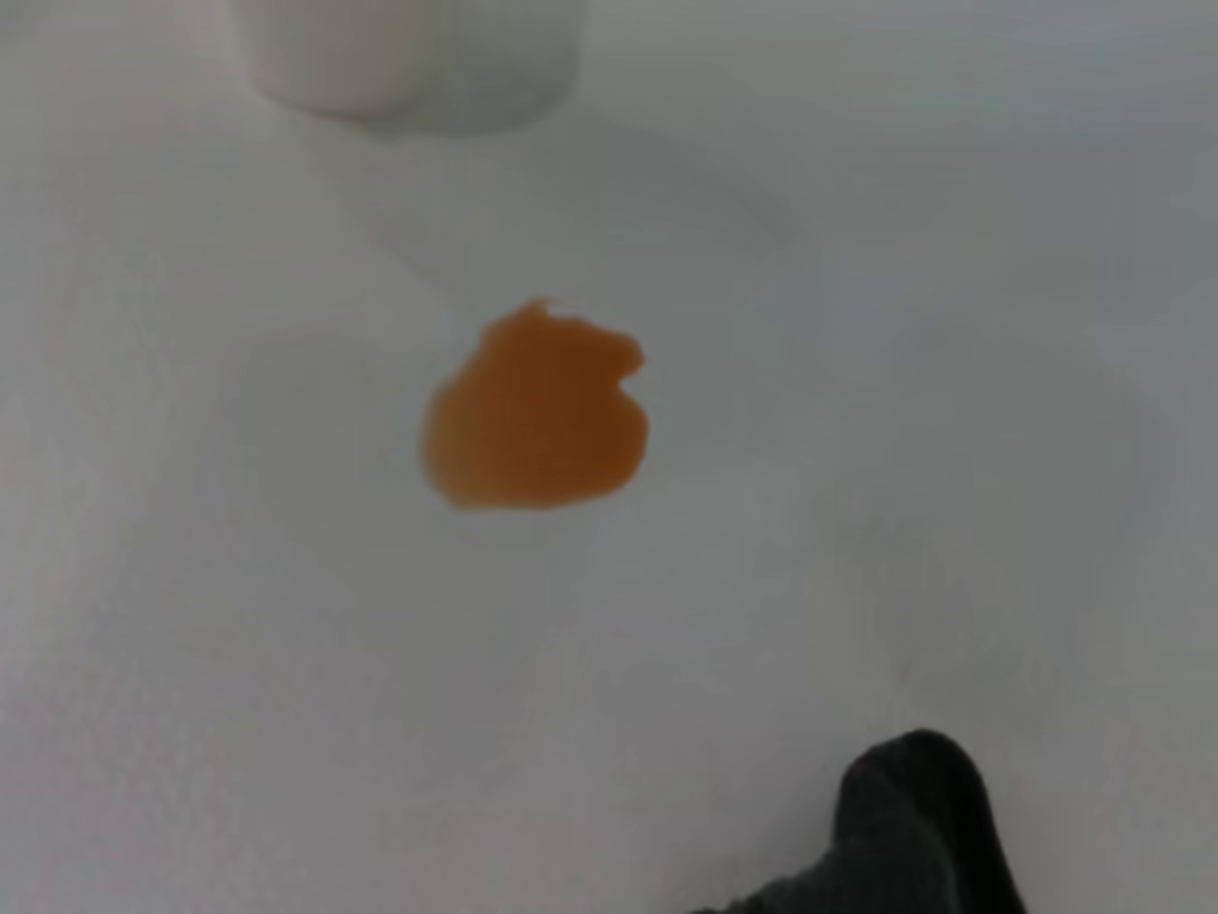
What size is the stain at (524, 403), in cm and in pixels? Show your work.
Actual span ≈ 4.2 cm
Opposite edges: (432, 403), (634, 403)
Apparent span = 634 - 432 = 202 px
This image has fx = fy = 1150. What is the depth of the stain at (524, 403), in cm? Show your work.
Distance = focal length * actual span / apparent span = 1150 * 4.2 / 202 = 23.9 cm
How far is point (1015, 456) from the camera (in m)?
0.26
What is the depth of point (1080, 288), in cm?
29.3
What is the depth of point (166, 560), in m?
0.21
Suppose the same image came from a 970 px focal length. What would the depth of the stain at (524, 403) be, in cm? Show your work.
Distance = focal length * actual span / apparent span = 970 * 4.2 / 202 = 20.2 cm
